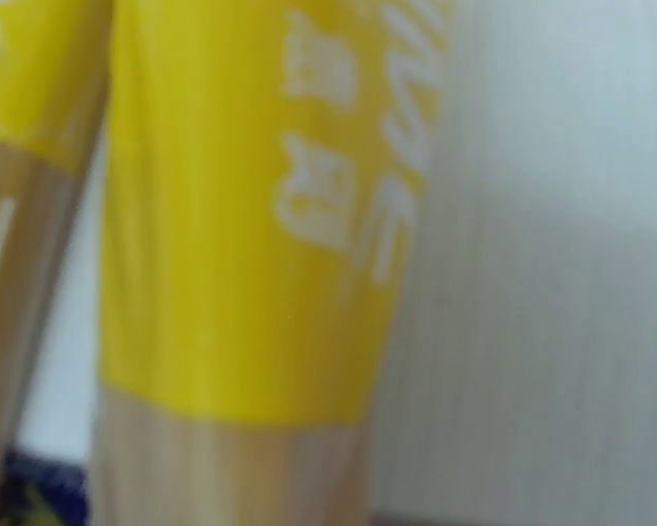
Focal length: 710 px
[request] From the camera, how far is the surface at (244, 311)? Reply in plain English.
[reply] 62 millimetres, roughly.
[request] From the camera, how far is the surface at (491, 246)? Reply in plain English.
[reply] 139 millimetres, roughly.
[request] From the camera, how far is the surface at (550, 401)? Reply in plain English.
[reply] 131 millimetres, roughly.
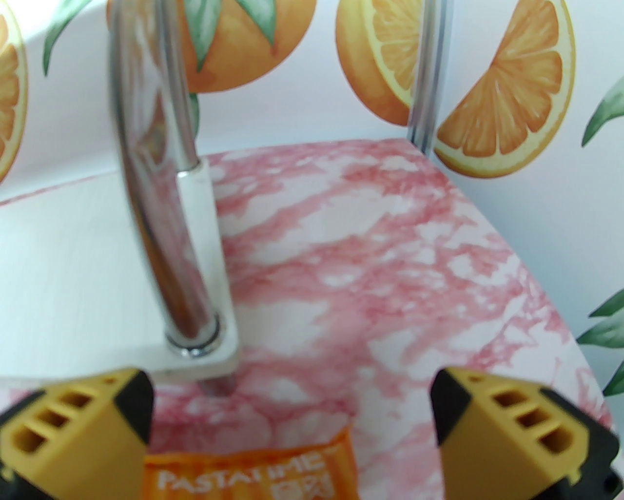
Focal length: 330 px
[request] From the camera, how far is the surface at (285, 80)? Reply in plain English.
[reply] 396 millimetres, roughly.
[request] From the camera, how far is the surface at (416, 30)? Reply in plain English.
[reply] 369 millimetres, roughly.
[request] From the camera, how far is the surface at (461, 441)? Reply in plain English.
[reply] 68 millimetres, roughly.
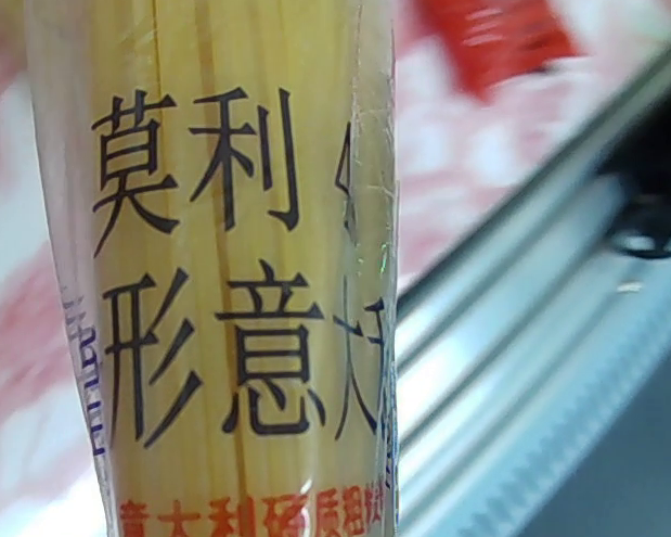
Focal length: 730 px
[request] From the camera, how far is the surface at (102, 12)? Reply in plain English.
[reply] 59 millimetres, roughly.
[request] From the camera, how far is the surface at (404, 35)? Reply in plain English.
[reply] 322 millimetres, roughly.
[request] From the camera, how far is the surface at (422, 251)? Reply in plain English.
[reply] 323 millimetres, roughly.
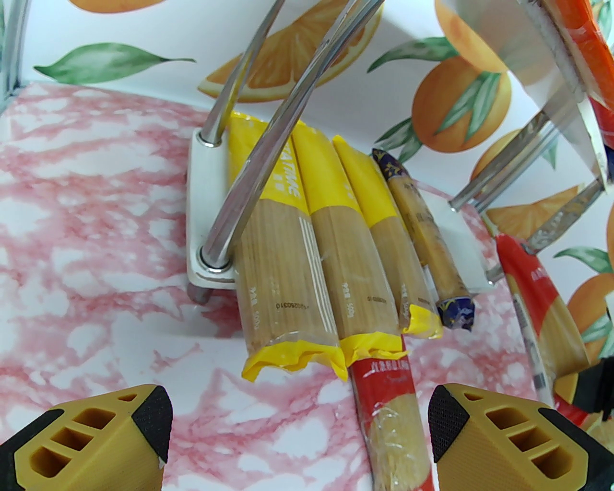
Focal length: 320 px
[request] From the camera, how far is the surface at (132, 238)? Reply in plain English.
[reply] 301 millimetres, roughly.
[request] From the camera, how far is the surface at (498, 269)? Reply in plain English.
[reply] 466 millimetres, roughly.
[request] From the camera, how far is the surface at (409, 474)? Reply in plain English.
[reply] 249 millimetres, roughly.
